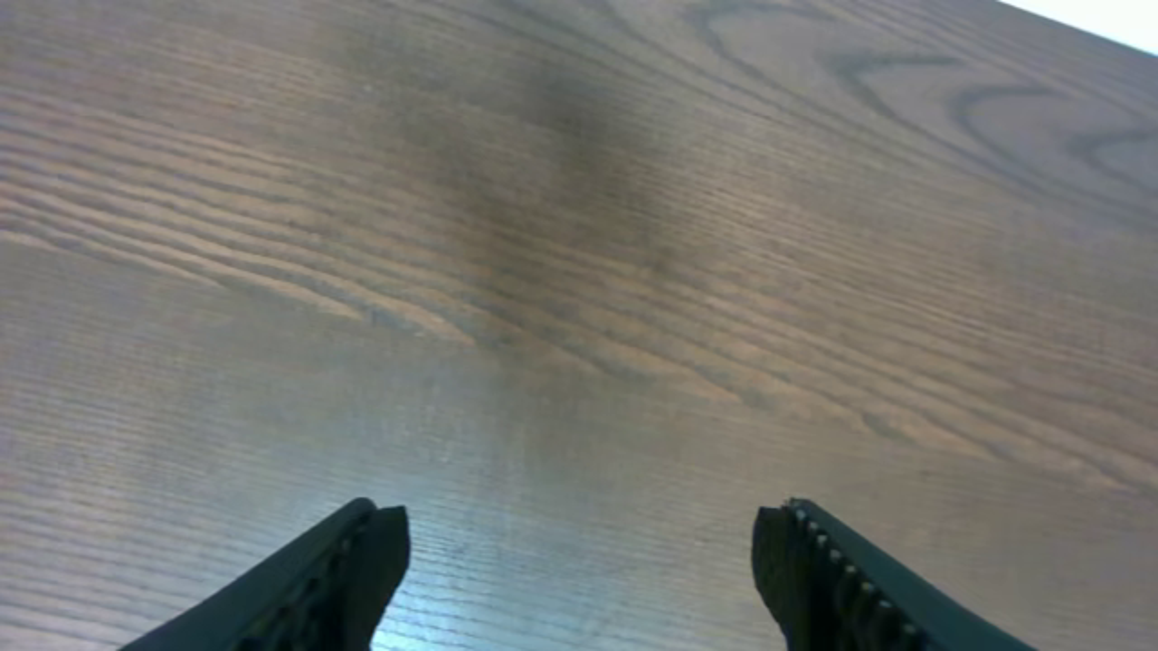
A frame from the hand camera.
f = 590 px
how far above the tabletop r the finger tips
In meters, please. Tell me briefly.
The drop is 0.233 m.
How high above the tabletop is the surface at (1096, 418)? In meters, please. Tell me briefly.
It's 0.000 m up.
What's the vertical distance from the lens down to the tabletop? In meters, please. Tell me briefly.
The camera is at 0.331 m.
